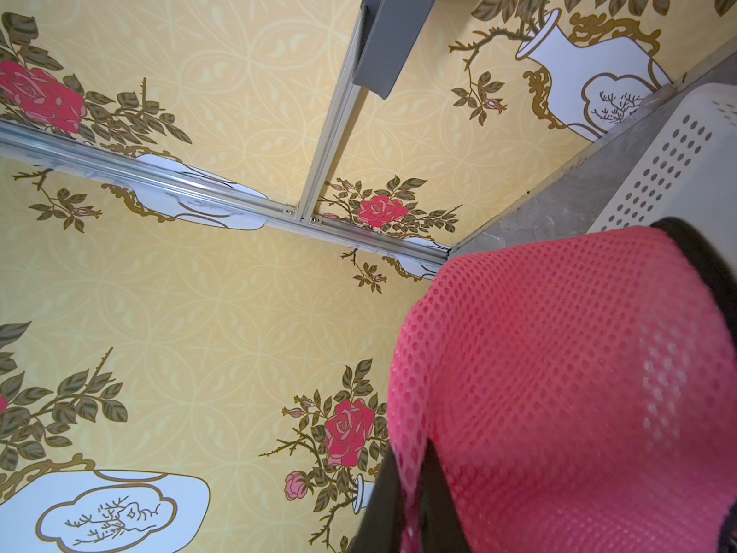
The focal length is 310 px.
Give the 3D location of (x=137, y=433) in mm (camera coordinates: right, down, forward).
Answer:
(-380, 245, 569)

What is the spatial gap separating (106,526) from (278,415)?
269 millimetres

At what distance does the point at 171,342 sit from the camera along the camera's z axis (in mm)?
626

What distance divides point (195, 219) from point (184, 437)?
1.315 ft

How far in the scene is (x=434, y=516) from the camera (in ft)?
0.207

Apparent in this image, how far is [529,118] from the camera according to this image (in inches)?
18.89

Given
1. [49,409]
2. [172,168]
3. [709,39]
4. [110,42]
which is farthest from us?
[172,168]

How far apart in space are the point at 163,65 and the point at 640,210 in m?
0.693

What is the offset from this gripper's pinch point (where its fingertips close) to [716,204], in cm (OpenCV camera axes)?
(38.8, -12.8, 21.6)

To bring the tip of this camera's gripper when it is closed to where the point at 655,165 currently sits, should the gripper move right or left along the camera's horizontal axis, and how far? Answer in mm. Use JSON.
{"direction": "right", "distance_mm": 325}

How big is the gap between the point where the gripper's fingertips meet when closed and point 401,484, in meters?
0.022

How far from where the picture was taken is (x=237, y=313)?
68.3 cm

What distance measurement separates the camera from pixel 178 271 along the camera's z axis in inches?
26.36

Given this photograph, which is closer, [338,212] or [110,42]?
[110,42]

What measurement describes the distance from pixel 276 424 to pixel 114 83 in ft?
1.973

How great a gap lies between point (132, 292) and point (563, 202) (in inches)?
31.56

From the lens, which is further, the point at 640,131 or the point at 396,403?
the point at 640,131

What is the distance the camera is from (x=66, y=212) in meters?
0.634

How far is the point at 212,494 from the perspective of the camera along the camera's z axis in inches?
22.52

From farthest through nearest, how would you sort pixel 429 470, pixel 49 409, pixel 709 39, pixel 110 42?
1. pixel 49 409
2. pixel 110 42
3. pixel 709 39
4. pixel 429 470

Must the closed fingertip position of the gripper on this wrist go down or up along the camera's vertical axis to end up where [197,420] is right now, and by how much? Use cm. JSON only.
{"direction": "down", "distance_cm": 19.2}

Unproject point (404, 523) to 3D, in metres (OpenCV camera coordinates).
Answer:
(0.009, 0.054, 0.071)

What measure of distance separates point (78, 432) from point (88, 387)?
0.204ft

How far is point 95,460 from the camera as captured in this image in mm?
543

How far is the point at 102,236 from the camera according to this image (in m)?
0.643

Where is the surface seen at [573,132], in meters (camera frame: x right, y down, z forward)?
(0.347, -0.226, 0.485)
